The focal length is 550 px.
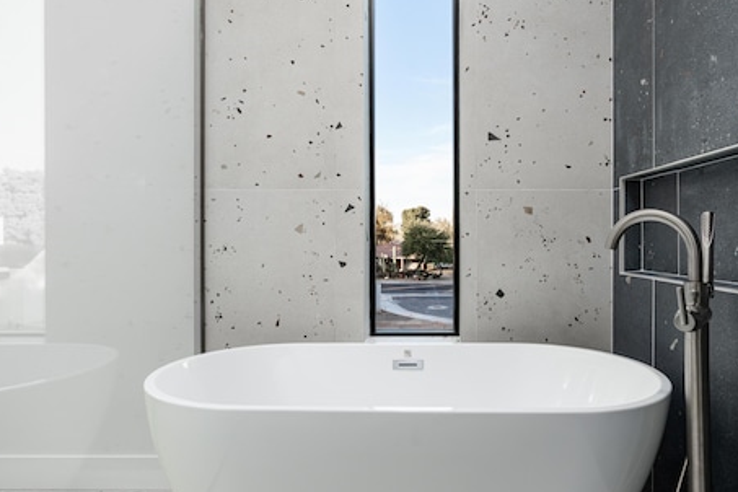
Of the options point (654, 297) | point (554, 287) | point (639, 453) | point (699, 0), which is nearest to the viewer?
point (639, 453)

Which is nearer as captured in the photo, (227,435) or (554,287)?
(227,435)

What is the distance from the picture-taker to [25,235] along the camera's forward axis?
1.26 m

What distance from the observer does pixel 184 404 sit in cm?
123

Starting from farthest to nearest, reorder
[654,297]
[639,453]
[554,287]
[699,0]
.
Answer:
[554,287] > [654,297] > [699,0] > [639,453]

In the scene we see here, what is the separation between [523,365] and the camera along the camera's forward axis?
190 centimetres

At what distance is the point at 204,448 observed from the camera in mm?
1227

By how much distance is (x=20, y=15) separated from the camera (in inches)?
48.0

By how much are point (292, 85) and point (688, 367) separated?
168 centimetres

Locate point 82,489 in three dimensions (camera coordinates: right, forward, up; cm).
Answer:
(-70, 144, -60)

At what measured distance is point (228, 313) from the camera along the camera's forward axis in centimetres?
220

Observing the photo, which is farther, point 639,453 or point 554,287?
point 554,287

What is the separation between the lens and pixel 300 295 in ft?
7.16

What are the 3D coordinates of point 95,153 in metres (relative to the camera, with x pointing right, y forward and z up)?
(-0.70, 1.49, 0.24)

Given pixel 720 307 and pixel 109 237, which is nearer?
pixel 720 307

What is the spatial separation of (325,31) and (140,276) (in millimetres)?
1132

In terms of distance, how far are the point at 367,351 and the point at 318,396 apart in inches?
9.1

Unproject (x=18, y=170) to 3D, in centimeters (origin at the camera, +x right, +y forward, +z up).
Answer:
(-73, 123, 16)

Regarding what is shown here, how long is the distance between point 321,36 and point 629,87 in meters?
1.17

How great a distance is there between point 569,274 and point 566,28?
0.96m

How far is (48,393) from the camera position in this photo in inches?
52.8

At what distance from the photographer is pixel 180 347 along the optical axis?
6.79 ft

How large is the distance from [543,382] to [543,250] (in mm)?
519
